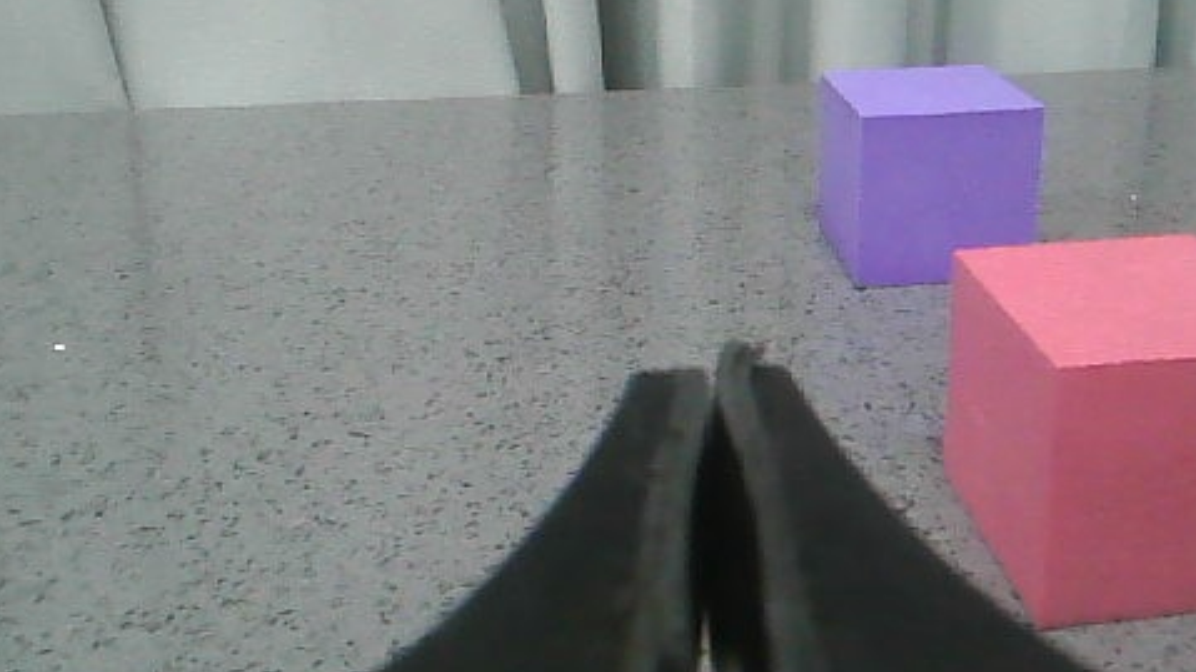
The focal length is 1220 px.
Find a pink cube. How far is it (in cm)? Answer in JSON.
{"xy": [1144, 405], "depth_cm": 23.5}
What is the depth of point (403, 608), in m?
0.26
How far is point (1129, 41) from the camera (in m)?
0.68
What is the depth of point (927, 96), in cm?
41.0
